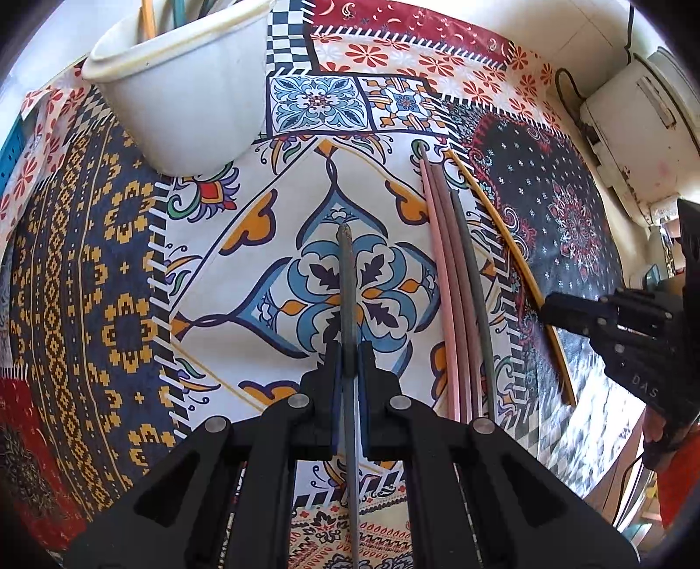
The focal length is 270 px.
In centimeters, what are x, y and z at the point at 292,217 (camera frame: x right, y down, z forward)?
(-3.0, -3.3, 13.4)

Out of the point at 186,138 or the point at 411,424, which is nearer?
the point at 411,424

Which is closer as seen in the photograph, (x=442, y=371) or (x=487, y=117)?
(x=442, y=371)

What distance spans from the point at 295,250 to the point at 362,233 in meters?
0.04

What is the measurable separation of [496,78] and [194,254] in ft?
1.19

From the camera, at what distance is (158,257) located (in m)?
0.12

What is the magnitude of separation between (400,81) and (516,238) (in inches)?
6.14

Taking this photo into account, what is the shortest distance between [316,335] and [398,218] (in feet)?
0.26

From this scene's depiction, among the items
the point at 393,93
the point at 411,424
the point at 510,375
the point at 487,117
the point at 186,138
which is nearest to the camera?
the point at 411,424

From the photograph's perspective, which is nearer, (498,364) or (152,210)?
(152,210)

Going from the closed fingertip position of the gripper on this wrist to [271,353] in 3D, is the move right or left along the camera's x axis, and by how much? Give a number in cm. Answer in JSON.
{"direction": "left", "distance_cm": 3.7}

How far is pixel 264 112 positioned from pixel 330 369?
0.15 metres

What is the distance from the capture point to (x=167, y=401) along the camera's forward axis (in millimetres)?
103

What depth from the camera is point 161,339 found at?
10.8 cm

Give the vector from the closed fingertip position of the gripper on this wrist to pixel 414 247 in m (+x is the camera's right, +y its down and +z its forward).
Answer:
(0.036, -0.053, 0.015)

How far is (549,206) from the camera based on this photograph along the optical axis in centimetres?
18.5

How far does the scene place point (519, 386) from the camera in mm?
145

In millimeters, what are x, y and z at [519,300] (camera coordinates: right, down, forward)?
(115, 13, 156)

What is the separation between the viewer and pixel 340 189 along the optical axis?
143mm

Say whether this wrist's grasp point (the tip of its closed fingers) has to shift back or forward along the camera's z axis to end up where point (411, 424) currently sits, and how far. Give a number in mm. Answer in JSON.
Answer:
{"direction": "back", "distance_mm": 67}

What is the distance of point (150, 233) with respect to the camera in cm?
11.6

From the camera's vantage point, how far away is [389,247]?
14.2cm

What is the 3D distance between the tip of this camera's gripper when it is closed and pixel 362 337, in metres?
0.01

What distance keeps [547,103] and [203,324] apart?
478 millimetres

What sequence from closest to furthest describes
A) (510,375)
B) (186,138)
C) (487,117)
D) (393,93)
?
(186,138)
(510,375)
(393,93)
(487,117)

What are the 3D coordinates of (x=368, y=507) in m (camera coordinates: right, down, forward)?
(0.010, 0.127, 0.112)

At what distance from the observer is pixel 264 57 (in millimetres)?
95
